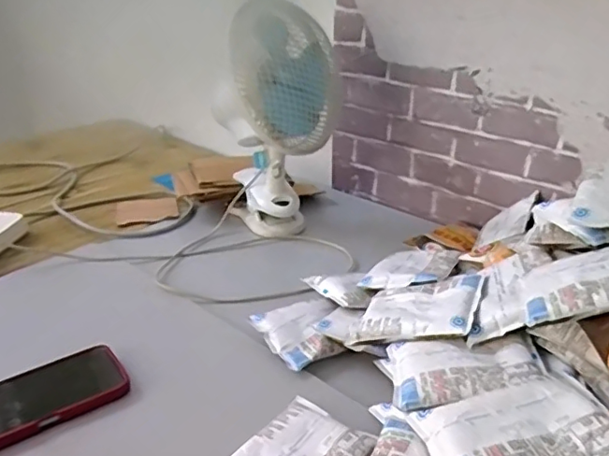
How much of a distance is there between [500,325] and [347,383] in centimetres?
16.9

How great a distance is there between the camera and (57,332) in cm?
65.5

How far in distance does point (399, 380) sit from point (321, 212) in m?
0.506

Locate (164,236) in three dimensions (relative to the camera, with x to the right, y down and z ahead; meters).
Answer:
(-0.214, 0.014, 0.872)

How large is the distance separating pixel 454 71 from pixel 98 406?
62.0 cm

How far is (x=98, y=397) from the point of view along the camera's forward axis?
1.745 ft

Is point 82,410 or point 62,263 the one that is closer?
point 82,410

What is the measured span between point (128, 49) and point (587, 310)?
1.479 m

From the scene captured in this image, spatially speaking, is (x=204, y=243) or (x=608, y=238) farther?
(x=204, y=243)

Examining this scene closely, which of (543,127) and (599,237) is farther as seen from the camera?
(543,127)

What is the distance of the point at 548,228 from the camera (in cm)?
55.8

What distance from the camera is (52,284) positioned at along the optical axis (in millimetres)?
761

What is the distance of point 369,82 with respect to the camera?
2.966 ft

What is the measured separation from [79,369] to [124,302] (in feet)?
0.472

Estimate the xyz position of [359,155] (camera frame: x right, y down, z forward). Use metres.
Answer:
(0.093, -0.122, 0.957)

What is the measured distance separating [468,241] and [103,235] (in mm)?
551

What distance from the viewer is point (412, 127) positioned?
874 millimetres

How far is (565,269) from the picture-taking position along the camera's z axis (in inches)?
18.32

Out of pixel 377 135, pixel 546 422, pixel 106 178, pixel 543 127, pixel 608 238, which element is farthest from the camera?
pixel 106 178

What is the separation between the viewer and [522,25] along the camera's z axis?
0.725 meters

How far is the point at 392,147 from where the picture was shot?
2.988 feet

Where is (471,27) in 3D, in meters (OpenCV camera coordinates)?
(0.222, -0.267, 0.759)

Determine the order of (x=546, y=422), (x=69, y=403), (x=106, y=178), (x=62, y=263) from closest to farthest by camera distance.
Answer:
(x=546, y=422)
(x=69, y=403)
(x=62, y=263)
(x=106, y=178)
